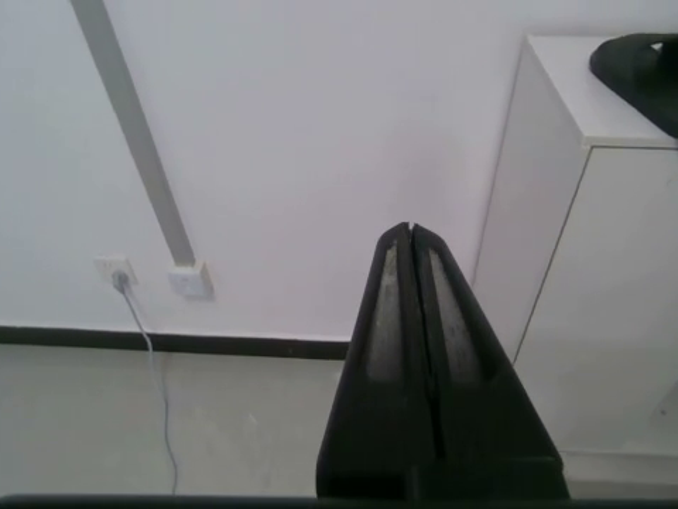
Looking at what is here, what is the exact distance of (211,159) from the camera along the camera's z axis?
0.64 meters

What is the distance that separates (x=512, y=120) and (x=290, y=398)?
61.9 centimetres

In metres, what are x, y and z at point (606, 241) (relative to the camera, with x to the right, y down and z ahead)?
(0.229, -0.012, 0.378)

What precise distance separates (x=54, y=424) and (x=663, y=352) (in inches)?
38.45

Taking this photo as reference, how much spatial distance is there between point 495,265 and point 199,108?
1.403 ft

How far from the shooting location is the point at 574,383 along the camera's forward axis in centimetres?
53.7

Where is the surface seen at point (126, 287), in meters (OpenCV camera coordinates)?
(-0.372, 0.058, 0.826)

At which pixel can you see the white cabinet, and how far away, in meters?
[629, 283], 0.412 meters

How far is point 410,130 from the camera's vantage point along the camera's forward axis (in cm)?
58.1

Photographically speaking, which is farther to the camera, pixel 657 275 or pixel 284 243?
pixel 284 243

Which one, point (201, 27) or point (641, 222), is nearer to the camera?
point (641, 222)

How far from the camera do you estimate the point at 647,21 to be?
47.5 cm

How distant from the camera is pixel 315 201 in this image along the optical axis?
666mm

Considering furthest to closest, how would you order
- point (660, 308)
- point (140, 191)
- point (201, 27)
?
point (140, 191)
point (201, 27)
point (660, 308)

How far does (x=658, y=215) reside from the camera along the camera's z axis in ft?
1.17

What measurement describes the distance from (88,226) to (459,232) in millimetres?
572

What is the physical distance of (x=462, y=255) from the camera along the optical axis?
70.6cm

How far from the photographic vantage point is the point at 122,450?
827mm
